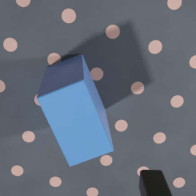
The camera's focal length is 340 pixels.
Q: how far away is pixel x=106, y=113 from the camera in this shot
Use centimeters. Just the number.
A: 37.3
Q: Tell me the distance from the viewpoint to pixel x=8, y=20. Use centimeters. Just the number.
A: 33.2
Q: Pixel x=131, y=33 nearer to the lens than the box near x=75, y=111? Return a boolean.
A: False
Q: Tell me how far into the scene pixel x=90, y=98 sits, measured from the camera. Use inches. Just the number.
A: 10.4
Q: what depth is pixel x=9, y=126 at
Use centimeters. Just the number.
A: 37.1
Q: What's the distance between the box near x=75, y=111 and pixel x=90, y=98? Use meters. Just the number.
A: 0.016
